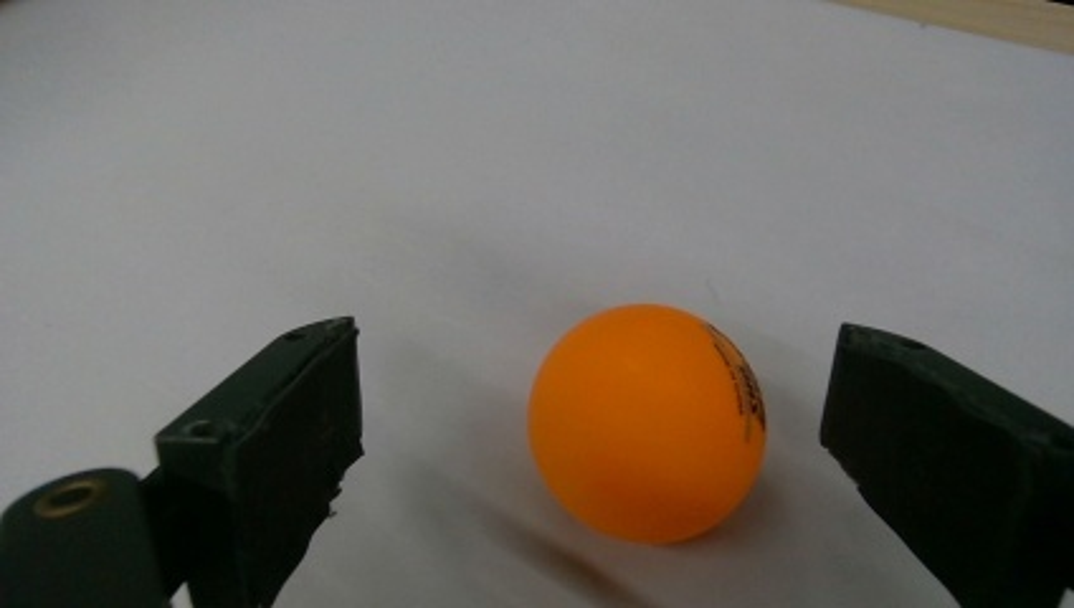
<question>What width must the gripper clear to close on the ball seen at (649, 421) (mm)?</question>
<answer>39 mm or so.</answer>
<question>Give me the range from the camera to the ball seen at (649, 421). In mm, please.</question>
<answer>Maybe 84 mm.</answer>
